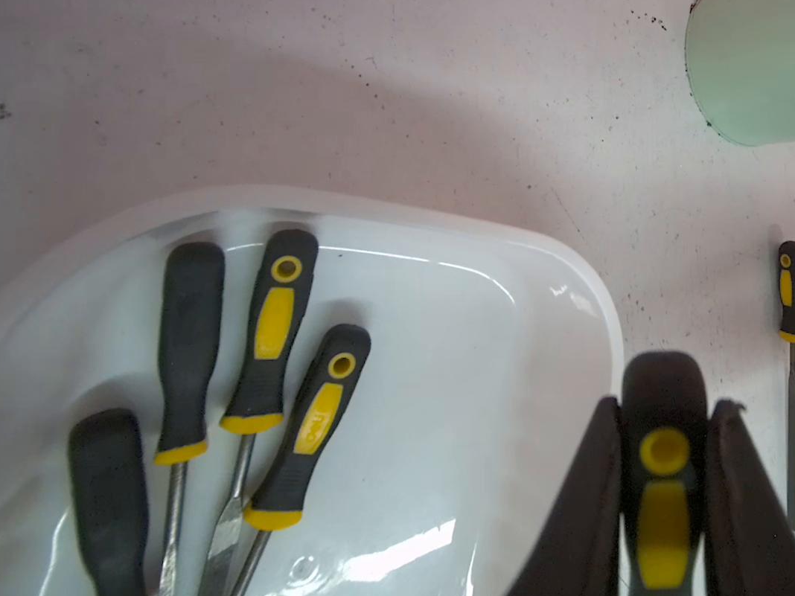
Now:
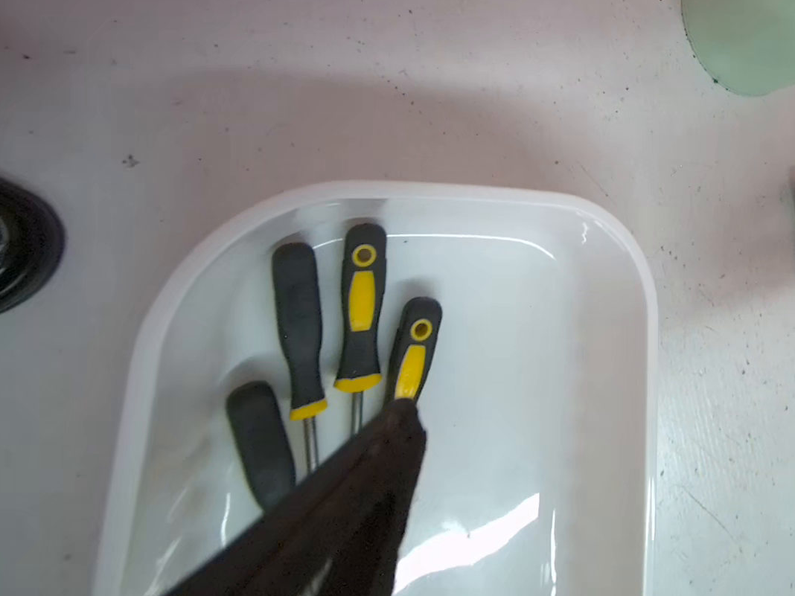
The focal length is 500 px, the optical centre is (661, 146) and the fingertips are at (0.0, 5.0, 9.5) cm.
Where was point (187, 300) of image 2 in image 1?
[37, 308]
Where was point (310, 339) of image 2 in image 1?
[199, 364]
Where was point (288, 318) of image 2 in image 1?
[174, 337]
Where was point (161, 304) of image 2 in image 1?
out of view
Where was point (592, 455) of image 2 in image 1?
[517, 528]
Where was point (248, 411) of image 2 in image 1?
[97, 450]
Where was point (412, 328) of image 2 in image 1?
[331, 363]
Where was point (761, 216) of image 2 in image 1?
[737, 274]
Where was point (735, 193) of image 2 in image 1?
[713, 246]
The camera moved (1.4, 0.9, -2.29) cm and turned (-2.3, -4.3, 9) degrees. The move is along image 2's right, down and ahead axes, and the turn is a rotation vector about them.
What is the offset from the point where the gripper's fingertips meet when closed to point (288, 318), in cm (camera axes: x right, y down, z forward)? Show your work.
In image 1: (174, 337)
Lens distortion: small
With the camera's turn undone = (174, 337) rotated by (2.3, 4.3, -9) degrees = (280, 368)
Parallax in y = 368 - 318 = 50 px
Pixels from centre = 368 - 146 = 222 px
Depth = (focal length * move down - pixels from centre * move ahead) / parallax = (500 * 0.9 - 222 * (-2.29)) / 50 = (450 - (-508.38)) / 50 = 958.38 / 50 = 19.2 cm
Right of the camera ~ -14.4 cm
Down from the camera ~ 6.2 cm
Offset = (right, down, depth) - fingertips = (-14.4, 6.2, 19.2) - (0.0, 5.0, 9.5) = (-14.4, 1.2, 9.7) cm
Would closing now pinch that exact spot? no
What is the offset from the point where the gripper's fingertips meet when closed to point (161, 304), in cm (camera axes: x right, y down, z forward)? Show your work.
In image 1: out of view, so can't triangulate
Depth ~ 13.9 cm
Right of the camera ~ -14.0 cm
Down from the camera ~ 4.1 cm
Offset = (right, down, depth) - fingertips = (-14.0, 4.1, 13.9) - (0.0, 5.0, 9.5) = (-14.0, -0.9, 4.4) cm
Would closing now pinch that exact spot? no
